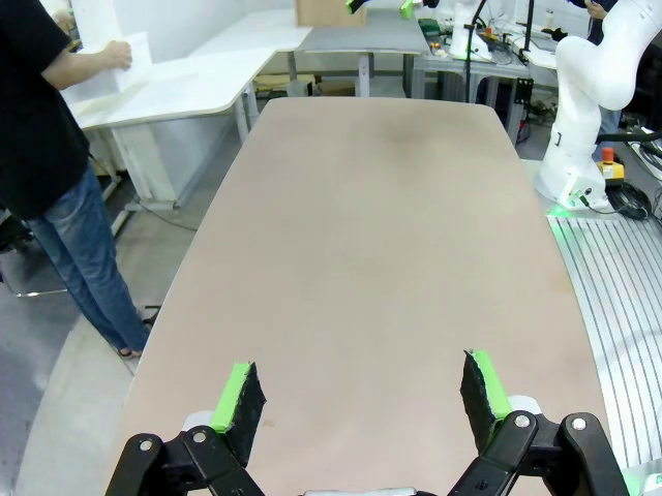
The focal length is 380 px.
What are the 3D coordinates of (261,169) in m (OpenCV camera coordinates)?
(-0.142, -0.170, 0.722)

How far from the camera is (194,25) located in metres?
2.014

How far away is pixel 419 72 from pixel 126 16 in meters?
1.527

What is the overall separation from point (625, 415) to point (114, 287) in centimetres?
138.8

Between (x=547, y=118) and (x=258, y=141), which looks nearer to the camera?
(x=258, y=141)

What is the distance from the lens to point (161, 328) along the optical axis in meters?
0.477

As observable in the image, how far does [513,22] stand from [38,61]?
9.854ft

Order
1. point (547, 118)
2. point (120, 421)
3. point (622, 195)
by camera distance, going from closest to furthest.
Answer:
point (120, 421), point (622, 195), point (547, 118)

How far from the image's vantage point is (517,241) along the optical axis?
0.556m

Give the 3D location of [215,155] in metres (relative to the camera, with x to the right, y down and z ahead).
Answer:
(-0.845, -0.723, 2.556)

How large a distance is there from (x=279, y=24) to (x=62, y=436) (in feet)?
8.674

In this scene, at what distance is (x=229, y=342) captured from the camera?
0.460 meters

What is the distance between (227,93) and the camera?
1050mm

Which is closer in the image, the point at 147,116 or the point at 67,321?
the point at 147,116

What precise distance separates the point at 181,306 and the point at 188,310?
1.6 cm

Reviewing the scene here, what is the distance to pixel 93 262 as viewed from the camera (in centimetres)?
98.6

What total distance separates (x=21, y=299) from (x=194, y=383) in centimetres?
213.6

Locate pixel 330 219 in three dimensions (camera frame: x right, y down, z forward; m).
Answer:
(-0.004, -0.059, 0.609)

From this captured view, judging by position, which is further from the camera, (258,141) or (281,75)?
(281,75)

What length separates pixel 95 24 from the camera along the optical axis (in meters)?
1.289

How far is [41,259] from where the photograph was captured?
1919 mm

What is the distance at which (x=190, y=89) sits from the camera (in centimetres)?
111.9

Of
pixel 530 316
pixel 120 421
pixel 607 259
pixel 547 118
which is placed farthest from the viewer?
pixel 547 118
